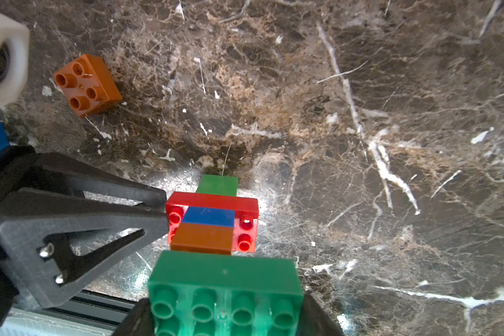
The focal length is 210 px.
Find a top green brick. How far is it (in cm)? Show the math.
Position in the image: (215, 184)
Edge pixels: (199, 183), (237, 186)
Span in pixels = √((237 − 199)² + (186 − 183)²) = 38 px
Real span ≈ 3.1 cm
Distance from the camera = focal length × real span ÷ span in pixels = 210 × 3.1 ÷ 38 = 17.1 cm
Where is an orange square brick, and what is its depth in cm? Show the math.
Position in the image: (83, 79)
Edge pixels: (67, 98), (109, 73)
Span in pixels = √((109 − 67)² + (98 − 73)²) = 49 px
Real span ≈ 3.6 cm
Distance from the camera = focal length × real span ÷ span in pixels = 210 × 3.6 ÷ 49 = 15.4 cm
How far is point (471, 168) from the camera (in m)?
0.173
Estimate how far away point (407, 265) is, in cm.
21.3
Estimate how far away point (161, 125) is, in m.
0.183
